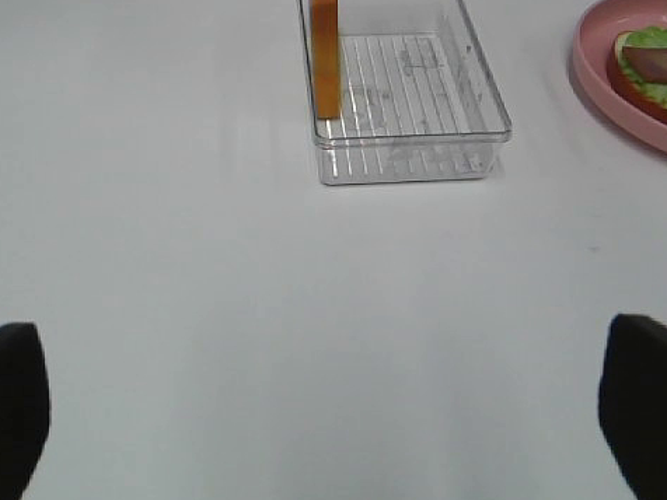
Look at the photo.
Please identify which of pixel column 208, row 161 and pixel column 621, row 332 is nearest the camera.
pixel column 621, row 332

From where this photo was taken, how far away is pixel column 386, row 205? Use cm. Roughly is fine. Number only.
47

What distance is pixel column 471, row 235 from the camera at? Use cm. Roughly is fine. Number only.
46

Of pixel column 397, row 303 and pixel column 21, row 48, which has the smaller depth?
pixel column 397, row 303

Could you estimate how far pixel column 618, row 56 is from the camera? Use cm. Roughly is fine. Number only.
54

